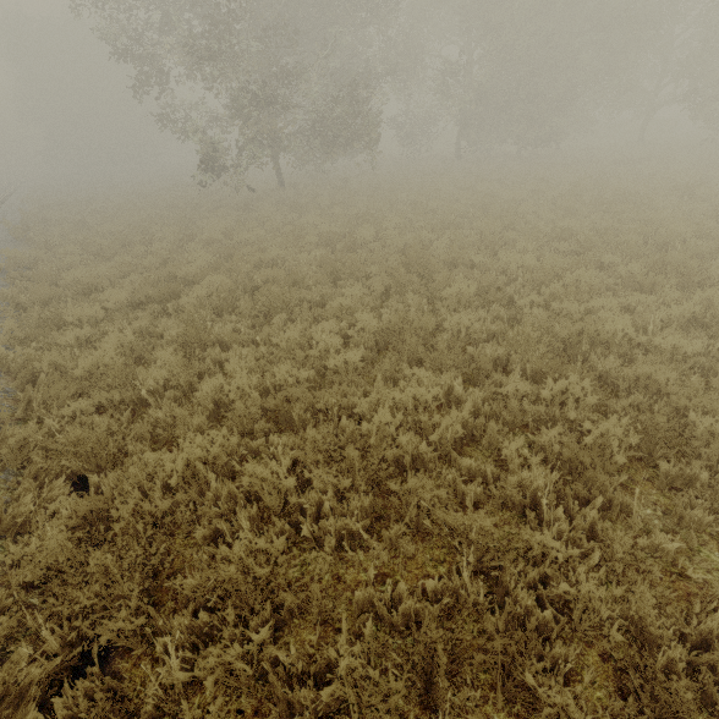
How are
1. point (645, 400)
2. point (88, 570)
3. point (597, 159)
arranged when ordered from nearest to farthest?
point (88, 570), point (645, 400), point (597, 159)

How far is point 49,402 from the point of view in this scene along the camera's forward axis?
5296mm

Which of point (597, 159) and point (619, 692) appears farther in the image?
point (597, 159)

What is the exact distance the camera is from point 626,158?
22599mm

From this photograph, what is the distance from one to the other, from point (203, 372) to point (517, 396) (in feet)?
15.4

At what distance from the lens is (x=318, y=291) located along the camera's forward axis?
856 centimetres

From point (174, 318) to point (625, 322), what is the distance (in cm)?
760

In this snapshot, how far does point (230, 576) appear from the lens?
2798mm

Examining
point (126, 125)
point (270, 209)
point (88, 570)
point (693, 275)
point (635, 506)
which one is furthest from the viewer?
point (126, 125)

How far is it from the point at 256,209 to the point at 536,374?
53.4 feet

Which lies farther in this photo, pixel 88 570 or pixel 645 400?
pixel 645 400

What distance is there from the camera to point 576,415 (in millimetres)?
4451

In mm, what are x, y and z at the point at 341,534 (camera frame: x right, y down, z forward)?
(-165, 1623, 3622)

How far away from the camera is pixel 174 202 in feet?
72.4

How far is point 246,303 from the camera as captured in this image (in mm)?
7754

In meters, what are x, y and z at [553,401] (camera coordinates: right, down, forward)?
(2.30, 0.50, 4.67)

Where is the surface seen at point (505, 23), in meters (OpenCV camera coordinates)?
(7.63, -17.53, 20.48)

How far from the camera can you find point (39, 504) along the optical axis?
397 cm

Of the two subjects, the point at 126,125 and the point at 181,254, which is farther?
the point at 126,125
